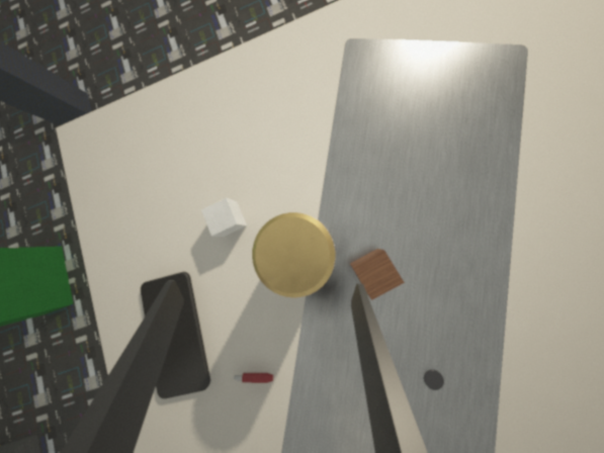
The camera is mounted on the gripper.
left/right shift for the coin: 16.4 cm right
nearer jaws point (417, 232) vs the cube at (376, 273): the cube at (376, 273)
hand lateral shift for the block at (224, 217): 7.1 cm left
